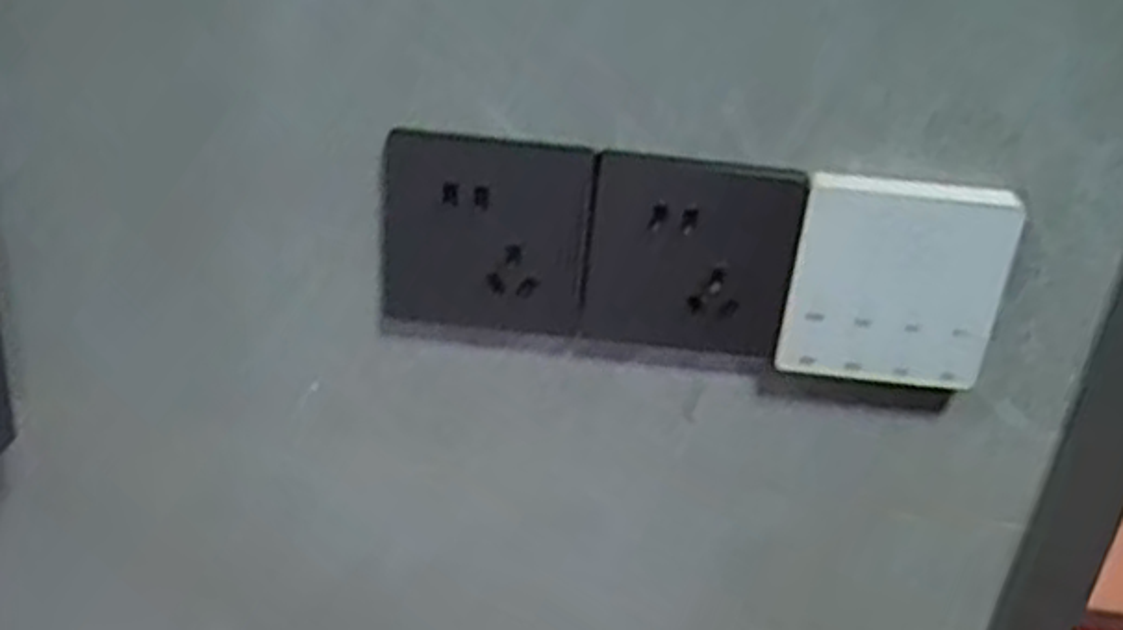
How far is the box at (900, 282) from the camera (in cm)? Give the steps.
Edge pixels: (793, 269), (1004, 291)
Physical size ≈ 9.1 cm
Size in the image = √((1004 − 793)² + (291 − 269)²) = 212 px
Focal length ≈ 1180 px
Depth = focal length × physical size / size in the image = 1180 × 9.1 / 212 = 50.7 cm
